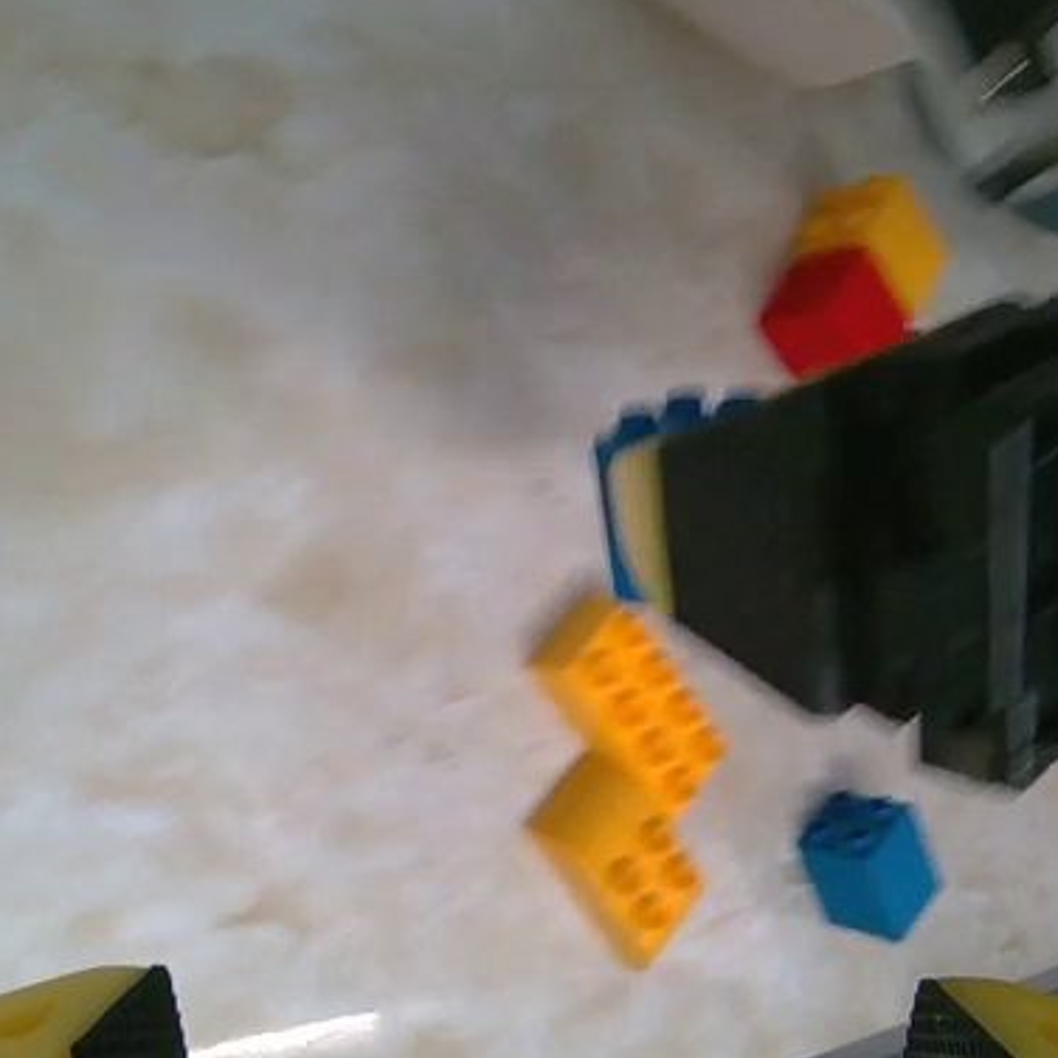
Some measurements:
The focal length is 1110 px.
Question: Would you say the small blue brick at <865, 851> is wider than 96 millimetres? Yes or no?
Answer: no

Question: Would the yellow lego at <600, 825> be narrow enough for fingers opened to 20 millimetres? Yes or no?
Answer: no

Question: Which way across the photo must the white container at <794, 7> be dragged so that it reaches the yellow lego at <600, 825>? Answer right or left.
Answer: left

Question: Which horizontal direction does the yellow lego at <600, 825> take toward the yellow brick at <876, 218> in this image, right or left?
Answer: right

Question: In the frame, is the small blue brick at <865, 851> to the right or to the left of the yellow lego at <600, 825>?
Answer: right

